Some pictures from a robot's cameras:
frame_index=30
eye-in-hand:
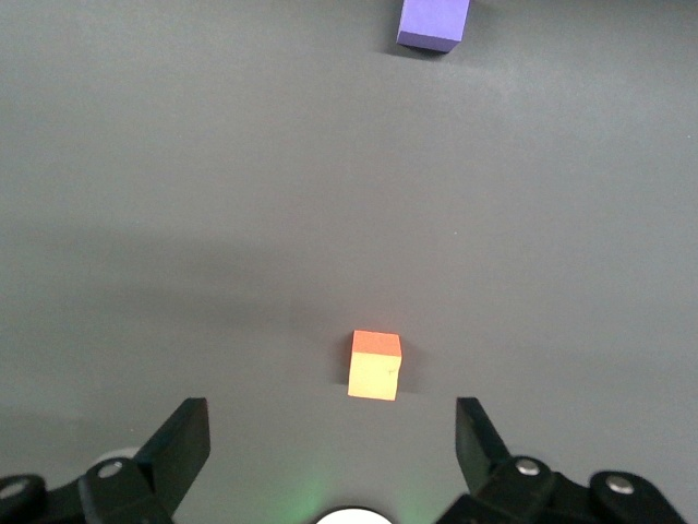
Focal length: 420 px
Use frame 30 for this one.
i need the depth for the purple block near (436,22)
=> About 41.0 centimetres.
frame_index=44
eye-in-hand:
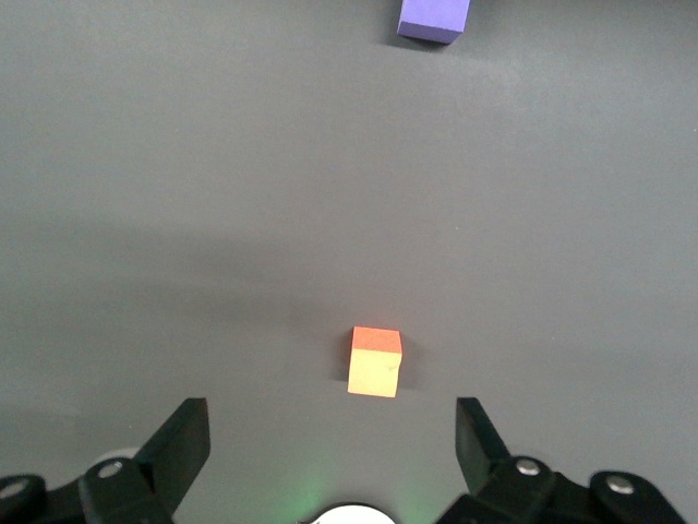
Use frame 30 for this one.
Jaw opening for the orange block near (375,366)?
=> About 6.0 centimetres.
